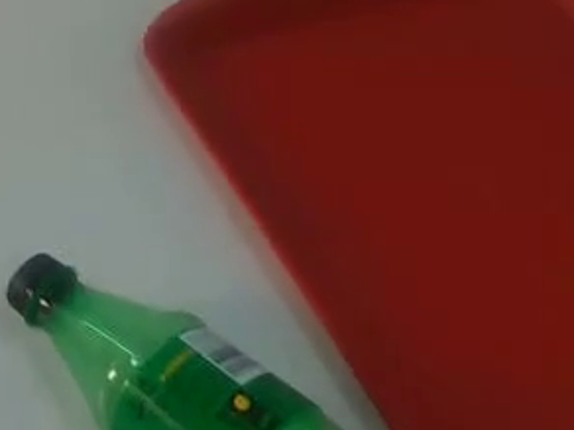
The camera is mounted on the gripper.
Q: I'd like to know which is nearer the camera: the red tray or the black cap @ column 44, row 281.
[A] the red tray [B] the black cap
A: B
